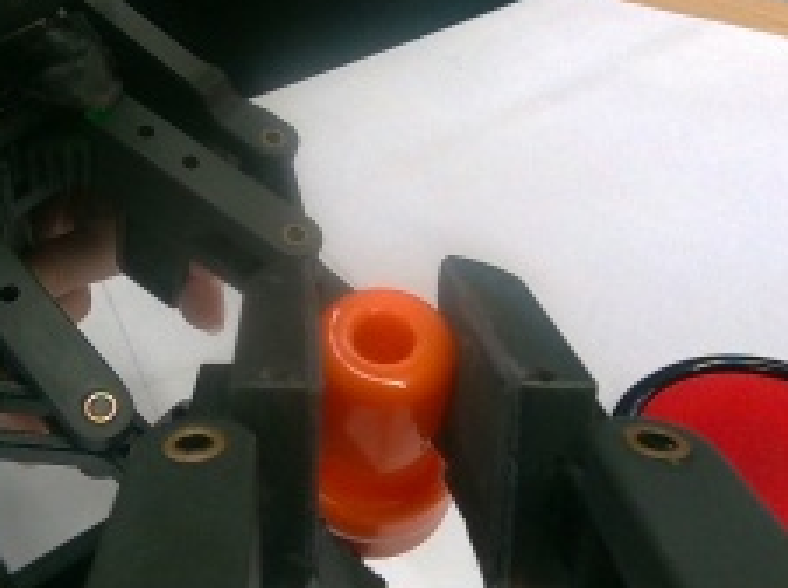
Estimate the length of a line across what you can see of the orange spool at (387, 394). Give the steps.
Actual size ≈ 3.4 cm
Opposite edges: (383, 555), (390, 292)
Size in pixels = √((390 - 383)² + (555 - 292)²) = 263 px
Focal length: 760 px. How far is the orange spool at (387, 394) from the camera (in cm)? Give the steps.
Depth = focal length × actual size / size in pixels = 760 × 3.4 / 263 = 9.8 cm
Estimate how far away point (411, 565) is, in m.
0.20
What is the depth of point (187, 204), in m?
0.14
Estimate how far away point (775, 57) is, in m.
0.40
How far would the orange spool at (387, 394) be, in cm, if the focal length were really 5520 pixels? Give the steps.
Depth = focal length × actual size / size in pixels = 5520 × 3.4 / 263 = 71.4 cm
